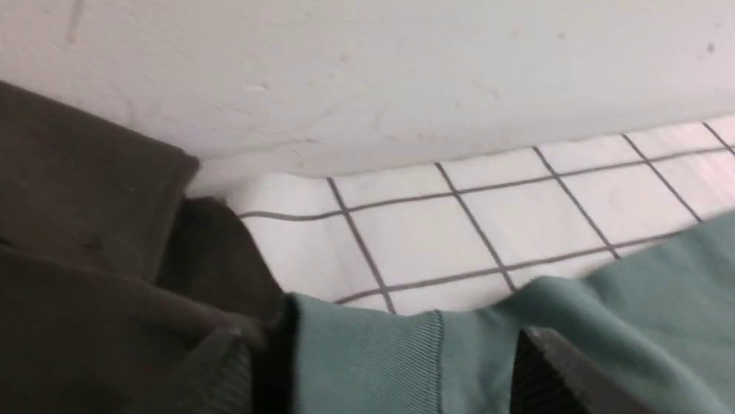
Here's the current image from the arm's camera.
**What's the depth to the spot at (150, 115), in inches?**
Roughly 7.9 inches from the viewpoint.

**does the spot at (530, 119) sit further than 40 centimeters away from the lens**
nope

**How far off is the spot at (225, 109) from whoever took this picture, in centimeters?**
20.8 centimeters, roughly.

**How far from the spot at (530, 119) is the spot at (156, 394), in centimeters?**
20.4 centimeters

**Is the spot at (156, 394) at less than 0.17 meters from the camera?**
yep

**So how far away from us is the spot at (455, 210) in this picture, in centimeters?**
Roughly 24.4 centimeters.

